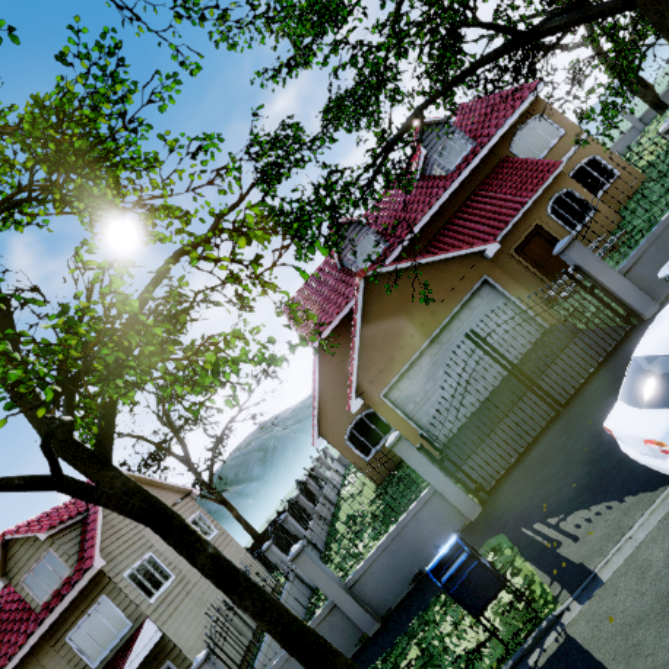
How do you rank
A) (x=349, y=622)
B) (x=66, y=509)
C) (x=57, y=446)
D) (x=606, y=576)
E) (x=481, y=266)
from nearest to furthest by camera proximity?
(x=606, y=576) < (x=57, y=446) < (x=349, y=622) < (x=481, y=266) < (x=66, y=509)

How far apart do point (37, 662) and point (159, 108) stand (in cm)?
1799

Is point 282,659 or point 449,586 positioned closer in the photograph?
point 449,586

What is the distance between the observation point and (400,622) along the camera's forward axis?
960 centimetres

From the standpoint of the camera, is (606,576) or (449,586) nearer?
(606,576)

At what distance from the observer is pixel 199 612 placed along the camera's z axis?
17.2 m

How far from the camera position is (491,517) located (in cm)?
966

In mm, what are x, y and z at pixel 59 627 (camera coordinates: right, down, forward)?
(-9155, 9742, 15535)

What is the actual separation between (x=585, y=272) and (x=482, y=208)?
1022 centimetres

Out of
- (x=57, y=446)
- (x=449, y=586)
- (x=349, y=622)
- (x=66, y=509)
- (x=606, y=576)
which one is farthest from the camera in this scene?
(x=66, y=509)

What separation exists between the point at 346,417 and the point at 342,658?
13338 mm

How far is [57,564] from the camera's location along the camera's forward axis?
15.7 metres

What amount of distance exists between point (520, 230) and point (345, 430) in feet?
36.7

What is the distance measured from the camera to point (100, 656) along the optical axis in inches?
606

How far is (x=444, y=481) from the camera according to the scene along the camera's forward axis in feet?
34.1

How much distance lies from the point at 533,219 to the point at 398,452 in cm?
1278

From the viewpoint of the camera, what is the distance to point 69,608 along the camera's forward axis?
51.0 ft

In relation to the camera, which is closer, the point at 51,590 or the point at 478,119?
the point at 51,590

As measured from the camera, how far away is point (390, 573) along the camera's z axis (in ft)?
34.4

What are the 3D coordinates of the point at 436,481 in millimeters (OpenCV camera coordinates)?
(2258, 3256, 10399)

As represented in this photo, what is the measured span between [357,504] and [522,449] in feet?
42.7

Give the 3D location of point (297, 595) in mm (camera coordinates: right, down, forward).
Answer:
(-1268, 8921, 16023)

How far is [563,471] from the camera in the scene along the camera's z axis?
8650 millimetres
